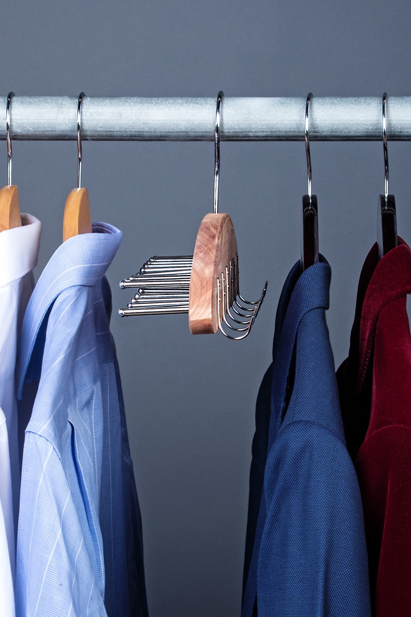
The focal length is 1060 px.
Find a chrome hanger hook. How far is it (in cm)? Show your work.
Location: (217, 153)
Edge pixels: (215, 213), (220, 90)
Span in the image = sqrt((220 - 215)^2 + (213 - 90)^2) = 123 px
Physical span: about 9.7 cm
Depth = focal length * physical span / span in the image = 1060 * 9.7 / 123 = 83.6 cm
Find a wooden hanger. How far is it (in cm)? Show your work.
Location: (198, 276)
Edge pixels: (191, 330), (222, 93)
Span in the image = sqrt((222 - 191)^2 + (330 - 93)^2) = 239 px
Physical span: about 17.5 cm
Depth = focal length * physical span / span in the image = 1060 * 17.5 / 239 = 77.6 cm
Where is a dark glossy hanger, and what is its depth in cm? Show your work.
Location: (310, 211)
Edge pixels: (309, 94), (310, 265)
Span in the image = sqrt((310 - 309)^2 + (265 - 94)^2) = 171 px
Physical span: about 13.2 cm
Depth = focal length * physical span / span in the image = 1060 * 13.2 / 171 = 81.8 cm
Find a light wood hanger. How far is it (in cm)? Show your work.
Location: (78, 196)
Edge pixels: (75, 235), (83, 92)
Span in the image = sqrt((83 - 75)^2 + (235 - 92)^2) = 143 px
Physical span: about 11.1 cm
Depth = focal length * physical span / span in the image = 1060 * 11.1 / 143 = 82.3 cm
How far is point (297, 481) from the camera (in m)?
0.71
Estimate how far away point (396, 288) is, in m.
0.75
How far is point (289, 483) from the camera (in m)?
0.72
